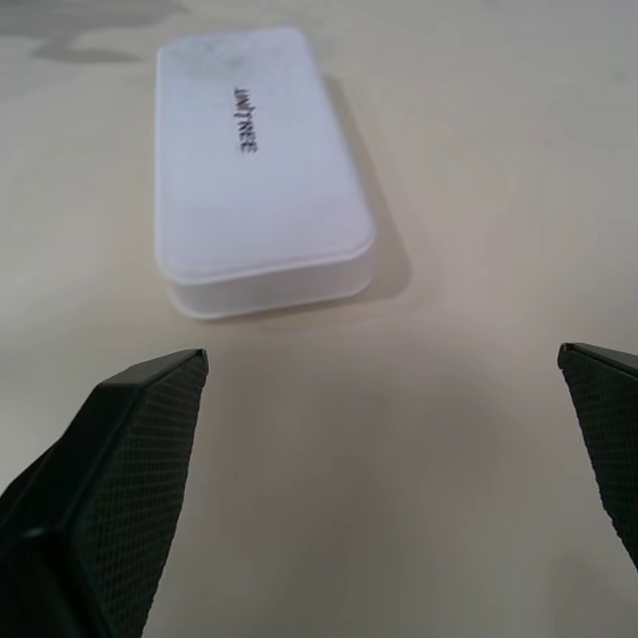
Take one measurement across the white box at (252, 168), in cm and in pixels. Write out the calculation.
Physical size ≈ 6.6 cm
Endpoints: (155, 184), (348, 153)
Size in pixels = √((348 - 155)² + (184 - 153)²) = 195 px
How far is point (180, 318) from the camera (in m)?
0.171
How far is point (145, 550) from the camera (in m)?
0.070
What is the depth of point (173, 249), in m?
0.157
